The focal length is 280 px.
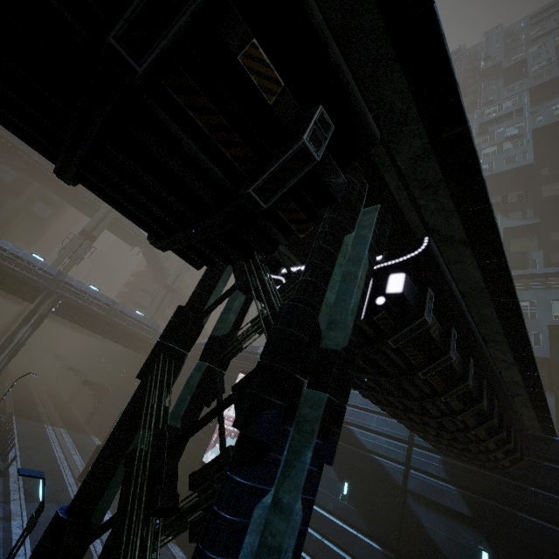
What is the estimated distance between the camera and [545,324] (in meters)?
24.1

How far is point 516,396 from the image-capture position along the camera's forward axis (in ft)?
29.7

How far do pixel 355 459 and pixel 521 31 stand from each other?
76355mm

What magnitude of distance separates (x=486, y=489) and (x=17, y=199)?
65351mm

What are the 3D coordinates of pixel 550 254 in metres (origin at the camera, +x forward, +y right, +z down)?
(31.06, 30.14, -2.77)

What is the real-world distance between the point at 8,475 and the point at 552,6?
309ft

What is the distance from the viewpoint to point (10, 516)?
561 inches

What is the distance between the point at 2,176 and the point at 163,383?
57.8 metres

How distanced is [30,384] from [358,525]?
56225mm

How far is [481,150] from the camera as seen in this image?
119 feet

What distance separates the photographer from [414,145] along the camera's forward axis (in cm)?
353

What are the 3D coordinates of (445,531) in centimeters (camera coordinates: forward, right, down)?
(1097, 653, 989)

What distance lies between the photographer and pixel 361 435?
14742mm

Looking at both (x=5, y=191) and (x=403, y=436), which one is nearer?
(x=403, y=436)

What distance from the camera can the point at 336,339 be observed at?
11.3 feet

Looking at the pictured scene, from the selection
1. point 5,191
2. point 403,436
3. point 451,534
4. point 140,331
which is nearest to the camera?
point 451,534

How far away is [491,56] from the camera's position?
48.5 meters

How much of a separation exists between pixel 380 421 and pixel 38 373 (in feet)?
246

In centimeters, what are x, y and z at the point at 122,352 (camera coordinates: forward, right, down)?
(4375, -2454, 1142)

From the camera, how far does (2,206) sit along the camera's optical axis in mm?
44312

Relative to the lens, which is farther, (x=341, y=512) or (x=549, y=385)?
(x=549, y=385)

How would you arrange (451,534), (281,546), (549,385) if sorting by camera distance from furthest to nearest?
(549,385) > (451,534) > (281,546)

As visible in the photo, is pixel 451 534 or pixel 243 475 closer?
pixel 243 475
